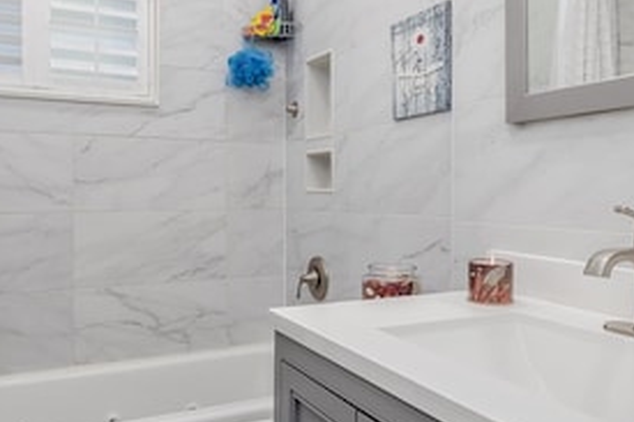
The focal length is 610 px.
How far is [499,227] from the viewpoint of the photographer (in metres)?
1.43

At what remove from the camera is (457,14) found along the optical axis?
5.19ft

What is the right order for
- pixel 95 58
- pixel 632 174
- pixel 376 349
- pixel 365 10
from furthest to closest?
pixel 95 58, pixel 365 10, pixel 632 174, pixel 376 349

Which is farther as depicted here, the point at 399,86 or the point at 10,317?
the point at 10,317

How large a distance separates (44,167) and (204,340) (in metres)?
0.96

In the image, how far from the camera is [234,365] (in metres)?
2.70

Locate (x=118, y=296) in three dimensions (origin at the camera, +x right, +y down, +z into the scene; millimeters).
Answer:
(-797, 348, 2569)

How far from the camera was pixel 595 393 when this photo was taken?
3.26ft

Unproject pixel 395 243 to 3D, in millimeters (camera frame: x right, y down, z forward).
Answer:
(263, 105, 1981)

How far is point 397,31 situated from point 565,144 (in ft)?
2.76

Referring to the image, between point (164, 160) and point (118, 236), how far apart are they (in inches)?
14.4

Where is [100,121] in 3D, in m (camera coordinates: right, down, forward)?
(-0.86, -0.36, 2.53)

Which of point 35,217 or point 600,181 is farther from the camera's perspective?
point 35,217

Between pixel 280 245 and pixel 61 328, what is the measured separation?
0.96 metres

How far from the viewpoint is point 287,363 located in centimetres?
116

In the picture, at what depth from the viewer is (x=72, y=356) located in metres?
2.50

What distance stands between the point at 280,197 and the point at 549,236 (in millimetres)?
1688

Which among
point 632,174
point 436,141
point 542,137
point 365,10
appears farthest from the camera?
point 365,10

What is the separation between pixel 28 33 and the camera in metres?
2.43

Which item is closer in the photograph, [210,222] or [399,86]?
[399,86]

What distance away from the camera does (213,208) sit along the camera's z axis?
8.94 ft

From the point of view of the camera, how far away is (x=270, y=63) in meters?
2.70

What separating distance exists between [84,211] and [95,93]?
1.55 ft
